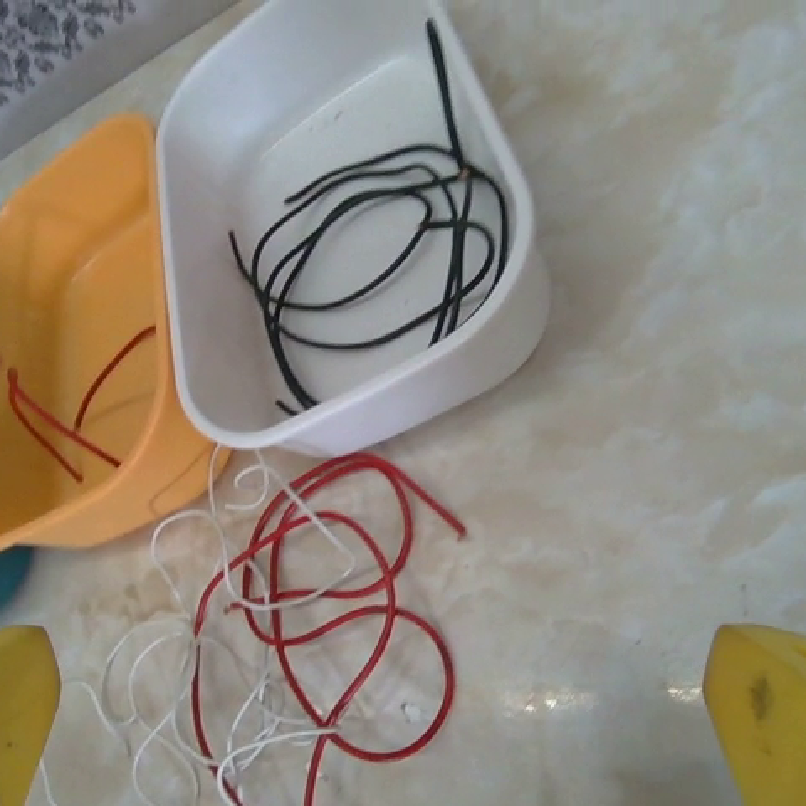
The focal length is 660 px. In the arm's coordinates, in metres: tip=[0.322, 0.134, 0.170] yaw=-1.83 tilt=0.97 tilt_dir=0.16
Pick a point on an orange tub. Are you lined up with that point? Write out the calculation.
Orange tub: at (66, 293)
Going straight down, the gripper lands at: (628, 674)
Gap right in the picture ≈ -0.337 m
Gap up in the picture ≈ 0.254 m
Picture right, in the arm's axes = (cos(yaw), sin(yaw)) = (cos(-1.83), sin(-1.83)) = (-0.256, -0.967)
Picture up, in the arm's axes = (-sin(yaw), cos(yaw)) = (0.967, -0.256)
Move = gap right × picture right + gap up × picture up = -0.337 × (-0.256, -0.967) + 0.254 × (0.967, -0.256) = (0.332, 0.261) m
Goal = tip + move = (0.322, 0.134) + (0.332, 0.261) = (0.654, 0.395) m
Length of the move = √(0.332² + 0.261²) = 0.422 m
Lined up (within 0.02 m)? 0.422 ≥ 0.02, so no
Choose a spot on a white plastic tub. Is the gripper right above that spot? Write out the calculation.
White plastic tub: at (319, 84)
Going straight down, the gripper lands at: (628, 674)
Gap right in the picture ≈ -0.119 m
Gap up in the picture ≈ 0.319 m
Picture right, in the arm's axes = (cos(yaw), sin(yaw)) = (cos(-1.83), sin(-1.83)) = (-0.256, -0.967)
Picture up, in the arm's axes = (-sin(yaw), cos(yaw)) = (0.967, -0.256)
Move = gap right × picture right + gap up × picture up = -0.119 × (-0.256, -0.967) + 0.319 × (0.967, -0.256) = (0.339, 0.033) m
Goal = tip + move = (0.322, 0.134) + (0.339, 0.033) = (0.661, 0.167) m
Length of the move = √(0.339² + 0.033²) = 0.341 m
Lined up (within 0.02 m)? 0.341 ≥ 0.02, so no
